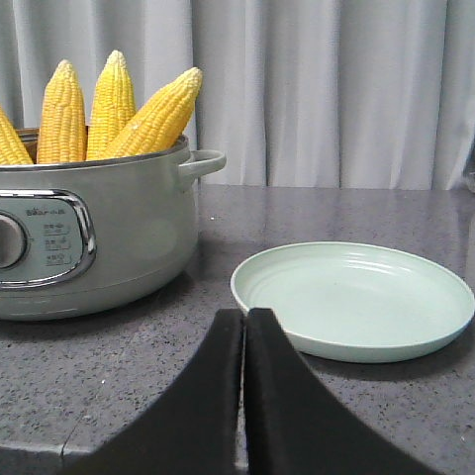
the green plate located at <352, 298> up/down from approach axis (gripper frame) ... down by 146 mm
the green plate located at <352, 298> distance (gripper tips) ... 328 mm
